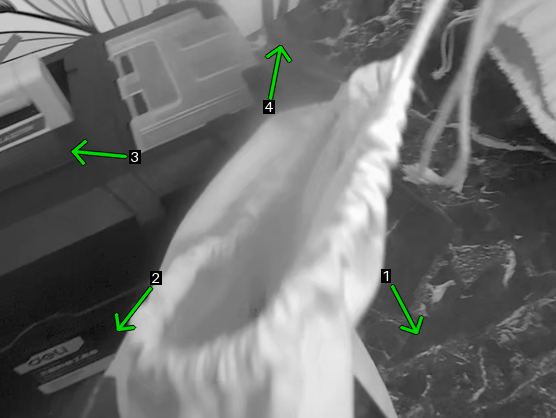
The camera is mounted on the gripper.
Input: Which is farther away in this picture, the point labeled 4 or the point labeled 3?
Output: the point labeled 4
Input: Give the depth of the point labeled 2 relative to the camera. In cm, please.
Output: about 32.4 centimeters
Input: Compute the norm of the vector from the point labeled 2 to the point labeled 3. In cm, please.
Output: about 13.2 centimeters
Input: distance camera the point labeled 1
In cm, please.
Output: about 37.9 centimeters
